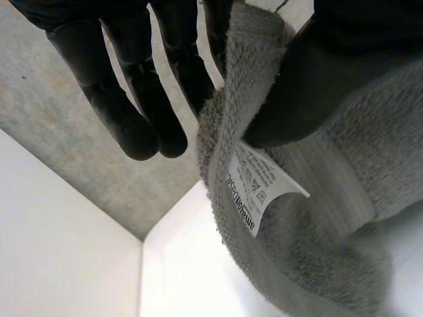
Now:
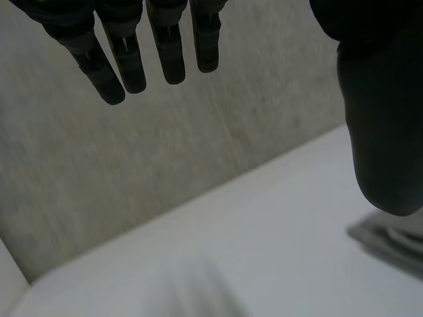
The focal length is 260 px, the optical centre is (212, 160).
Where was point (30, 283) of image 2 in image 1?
[142, 241]
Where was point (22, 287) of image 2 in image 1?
[138, 243]
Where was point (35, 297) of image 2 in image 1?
[153, 246]
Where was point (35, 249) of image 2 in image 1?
[133, 215]
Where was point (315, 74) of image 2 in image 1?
out of view
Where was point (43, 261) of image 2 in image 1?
[143, 222]
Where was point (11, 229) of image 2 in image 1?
[110, 205]
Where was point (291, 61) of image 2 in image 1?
out of view
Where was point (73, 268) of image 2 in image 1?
[169, 219]
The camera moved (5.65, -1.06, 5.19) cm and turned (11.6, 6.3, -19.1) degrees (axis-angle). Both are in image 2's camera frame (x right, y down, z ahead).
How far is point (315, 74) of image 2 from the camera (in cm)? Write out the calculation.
Same point in image 1: out of view, so can't triangulate
Estimated depth ≈ 76.2 cm
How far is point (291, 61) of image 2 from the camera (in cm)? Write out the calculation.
Same point in image 1: out of view, so can't triangulate
Estimated depth ≈ 73.4 cm
